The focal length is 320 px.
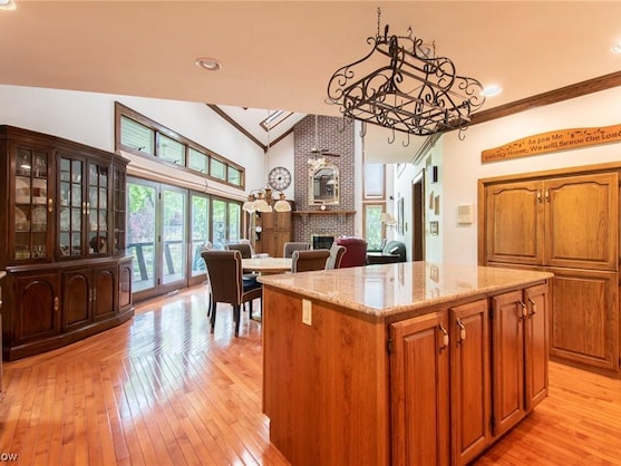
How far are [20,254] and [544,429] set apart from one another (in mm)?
4313

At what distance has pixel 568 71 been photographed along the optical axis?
246 cm

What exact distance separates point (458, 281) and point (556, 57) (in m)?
1.86

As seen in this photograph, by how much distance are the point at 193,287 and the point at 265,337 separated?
516cm

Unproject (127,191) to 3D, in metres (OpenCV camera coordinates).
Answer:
(-2.71, -0.62, 4.83)

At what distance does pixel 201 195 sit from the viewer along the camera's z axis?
6795 mm

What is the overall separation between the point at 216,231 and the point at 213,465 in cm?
620

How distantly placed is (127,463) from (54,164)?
283cm

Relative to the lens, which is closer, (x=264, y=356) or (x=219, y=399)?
(x=264, y=356)

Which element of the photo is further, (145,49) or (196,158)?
(196,158)

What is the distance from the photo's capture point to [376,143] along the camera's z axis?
5.06m

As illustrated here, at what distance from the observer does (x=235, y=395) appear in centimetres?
234

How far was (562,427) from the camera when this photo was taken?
6.28 ft

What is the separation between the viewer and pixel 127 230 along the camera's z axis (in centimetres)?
485

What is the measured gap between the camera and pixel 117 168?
3970 millimetres

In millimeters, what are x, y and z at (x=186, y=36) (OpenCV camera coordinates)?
(-785, -1249, 2061)

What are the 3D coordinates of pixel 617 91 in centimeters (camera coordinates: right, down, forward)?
(244, -112, 251)

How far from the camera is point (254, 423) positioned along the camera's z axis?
6.56 ft

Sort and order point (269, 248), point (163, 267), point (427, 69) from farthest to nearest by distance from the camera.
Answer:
1. point (269, 248)
2. point (163, 267)
3. point (427, 69)

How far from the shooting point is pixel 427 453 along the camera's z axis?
132 cm

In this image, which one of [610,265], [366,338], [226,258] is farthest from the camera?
[226,258]

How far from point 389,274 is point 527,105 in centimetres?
234

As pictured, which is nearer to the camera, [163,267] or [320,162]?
[163,267]
